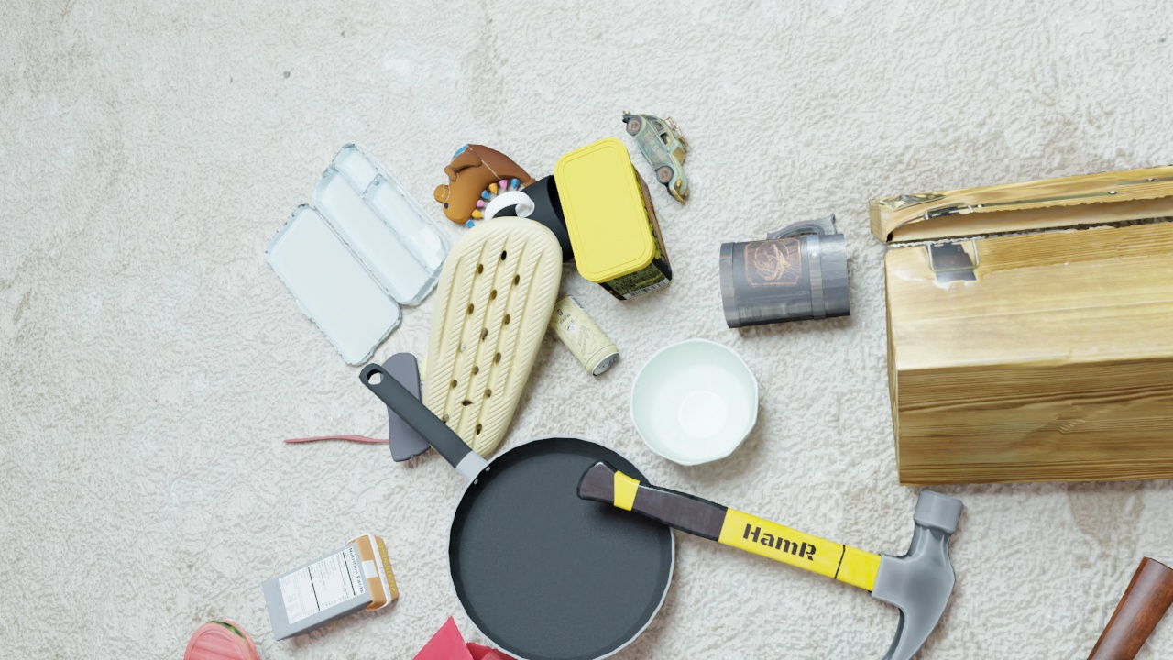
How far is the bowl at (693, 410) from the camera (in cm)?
77.2
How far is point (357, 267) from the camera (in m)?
0.936
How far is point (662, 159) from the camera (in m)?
0.820
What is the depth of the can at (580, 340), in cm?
83.9
